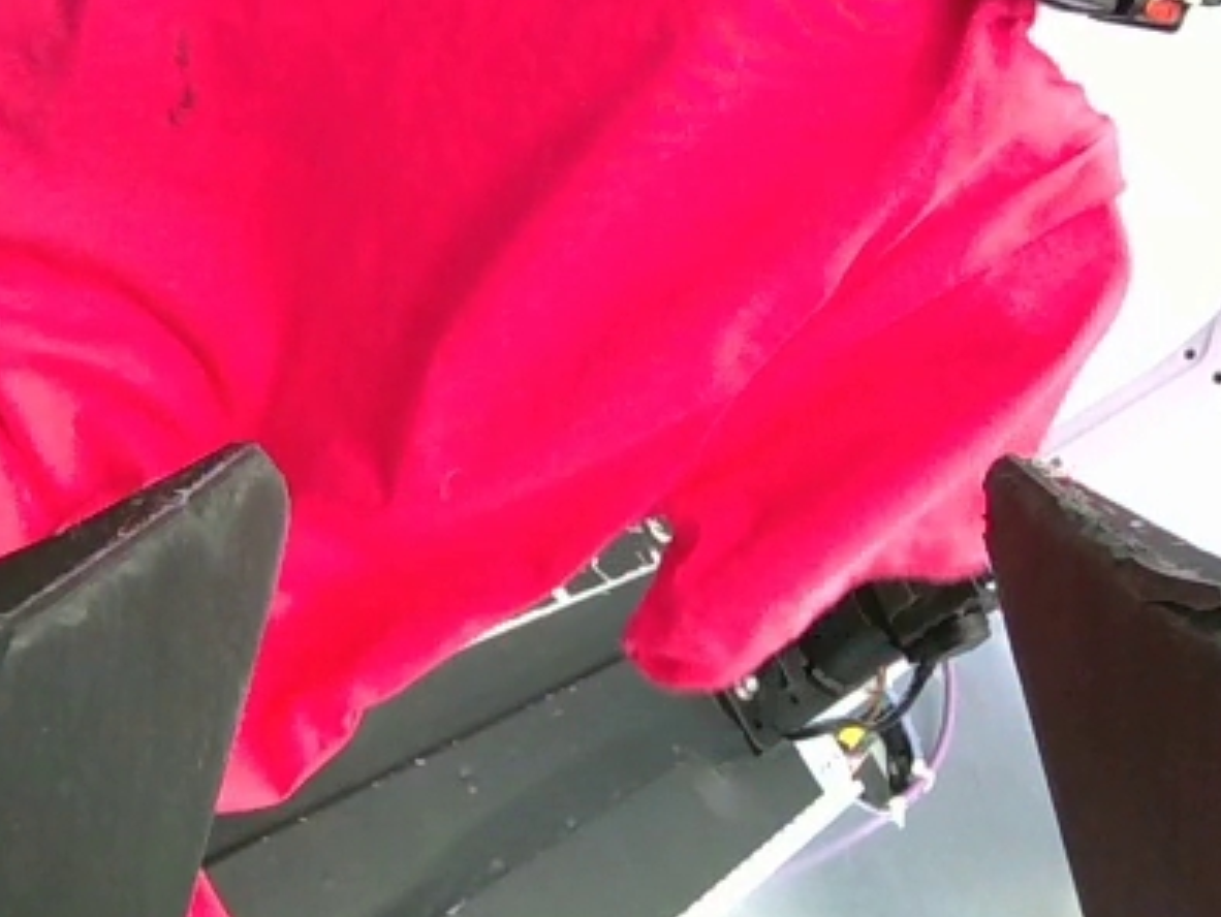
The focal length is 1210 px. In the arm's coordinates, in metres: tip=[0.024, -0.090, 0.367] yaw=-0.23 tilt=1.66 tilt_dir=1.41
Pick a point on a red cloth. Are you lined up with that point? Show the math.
Red cloth: pixel (413, 122)
Spot straight below the gripper: below the picture
Offset right in the picture ≈ -0.005 m
Offset up in the picture ≈ 0.179 m
Picture right, in the arm's axes = (cos(yaw), sin(yaw)) = (cos(-0.23), sin(-0.23)) = (0.974, -0.228)
Picture up, in the arm's axes = (-sin(yaw), cos(yaw)) = (0.228, 0.974)
Move = offset right * picture right + offset up * picture up = -0.005 * (0.974, -0.228) + 0.179 * (0.228, 0.974) = (0.036, 0.175) m
New position = tip + move = (0.024, -0.090) + (0.036, 0.175) = (0.060, 0.085) m
Length of the move = sqrt(0.036^2 + 0.175^2) = 0.179 m
Lined up (within 0.02 m)? 0.179 >= 0.02, so no
